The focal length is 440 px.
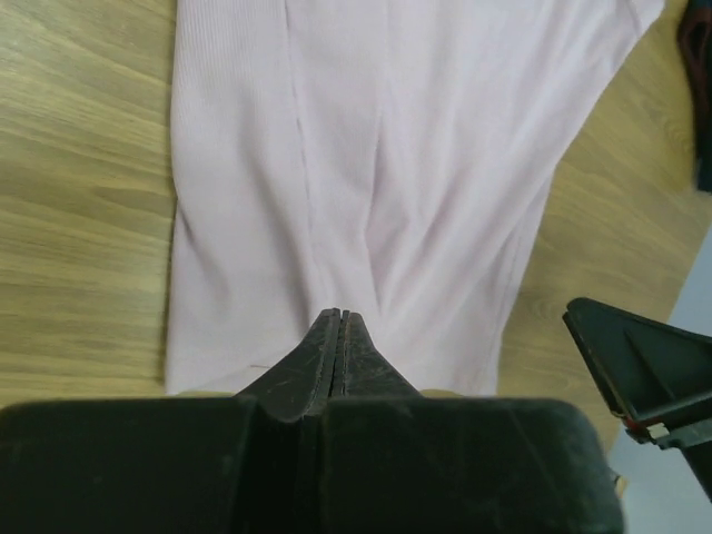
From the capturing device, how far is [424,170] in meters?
0.284

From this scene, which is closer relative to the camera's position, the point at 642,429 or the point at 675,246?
the point at 642,429

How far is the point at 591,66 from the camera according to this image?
343 mm

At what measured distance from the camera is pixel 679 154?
1.515 ft

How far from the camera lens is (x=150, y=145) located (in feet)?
0.642

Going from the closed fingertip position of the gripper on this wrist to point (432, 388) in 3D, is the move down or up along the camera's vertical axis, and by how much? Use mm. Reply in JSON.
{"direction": "down", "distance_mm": 77}

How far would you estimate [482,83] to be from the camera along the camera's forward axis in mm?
289

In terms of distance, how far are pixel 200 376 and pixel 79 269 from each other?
0.278ft

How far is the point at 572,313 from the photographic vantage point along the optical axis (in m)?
0.281

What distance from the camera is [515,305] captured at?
38.2 centimetres

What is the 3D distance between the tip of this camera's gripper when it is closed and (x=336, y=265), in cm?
12.2

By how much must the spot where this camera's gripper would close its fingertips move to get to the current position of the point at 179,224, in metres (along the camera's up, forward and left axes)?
(0.040, 0.063, 0.082)

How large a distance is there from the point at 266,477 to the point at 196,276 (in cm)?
19.5

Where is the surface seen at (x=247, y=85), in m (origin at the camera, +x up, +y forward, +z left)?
(0.092, 0.211, 0.054)

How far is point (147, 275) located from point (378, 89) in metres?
0.161

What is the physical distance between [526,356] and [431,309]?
0.148m

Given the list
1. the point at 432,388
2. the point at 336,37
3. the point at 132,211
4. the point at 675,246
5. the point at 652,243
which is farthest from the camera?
the point at 675,246

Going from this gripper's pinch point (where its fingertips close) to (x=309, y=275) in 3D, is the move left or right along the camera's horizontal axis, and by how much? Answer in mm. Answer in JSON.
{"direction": "left", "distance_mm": 24}

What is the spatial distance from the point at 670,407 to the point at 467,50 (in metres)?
0.244

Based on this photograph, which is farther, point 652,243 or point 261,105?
point 652,243

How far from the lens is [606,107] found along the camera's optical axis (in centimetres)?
37.0

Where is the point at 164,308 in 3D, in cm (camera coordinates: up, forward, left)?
(-1.8, 22.0, 9.9)

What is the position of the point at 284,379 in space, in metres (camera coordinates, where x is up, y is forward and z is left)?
(-0.021, 0.086, 0.015)

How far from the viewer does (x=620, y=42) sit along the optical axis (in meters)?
0.354

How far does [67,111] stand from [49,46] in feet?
0.078

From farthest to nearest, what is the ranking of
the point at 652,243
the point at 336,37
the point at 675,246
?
the point at 675,246 > the point at 652,243 > the point at 336,37

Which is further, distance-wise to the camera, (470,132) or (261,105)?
(470,132)
